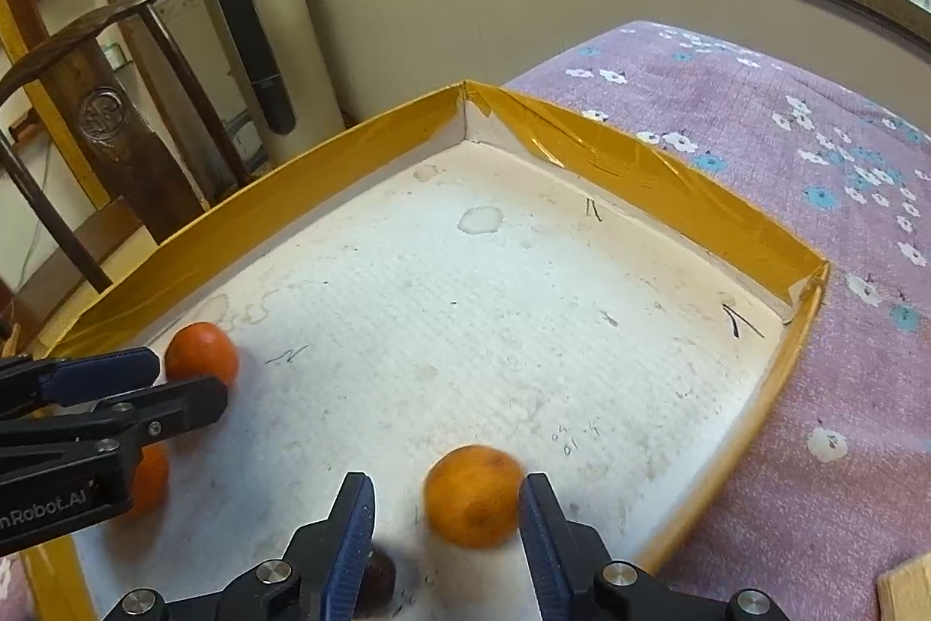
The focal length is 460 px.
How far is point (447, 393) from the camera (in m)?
0.173
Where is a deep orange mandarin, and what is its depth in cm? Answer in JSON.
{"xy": [203, 352], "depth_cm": 16.6}
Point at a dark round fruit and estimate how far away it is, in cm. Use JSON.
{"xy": [376, 582], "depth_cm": 12.4}
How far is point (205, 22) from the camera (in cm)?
120.4
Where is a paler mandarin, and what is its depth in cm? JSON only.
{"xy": [474, 504], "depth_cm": 12.3}
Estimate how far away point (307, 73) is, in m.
1.434
